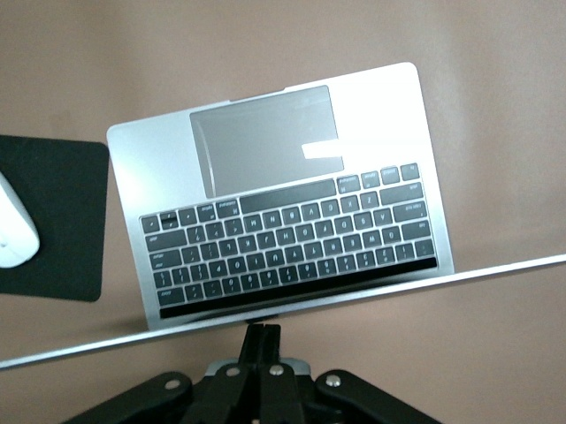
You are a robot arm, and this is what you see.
Operator: Depth estimate for the point at [77, 257], please. Tell me briefly.
Robot: Roughly 34.4 centimeters from the viewpoint.
Operator: Please verify whether the lens is less than 20 centimeters from the point at [465, 261]. Return a boolean.
Robot: false
Operator: what is distance between the point at [122, 38] and the point at [5, 247]
Tell me briefly.
Robot: That's roughly 23.4 centimeters.
Operator: I need to know: is the point at [486, 108] over 70 centimeters from the camera? Return a boolean.
Robot: false
Operator: Next, the distance between the point at [77, 257] and the point at [528, 287]. Tell me briefly.
Robot: I get 44.6 centimeters.
Operator: How far is the point at [528, 287] from where the picture was taken? Tell me briefly.
Robot: Around 32.7 centimeters.
Operator: Looking at this photo, what's the depth of the point at [85, 140]? Tell me briefly.
Robot: That's 34.0 centimeters.
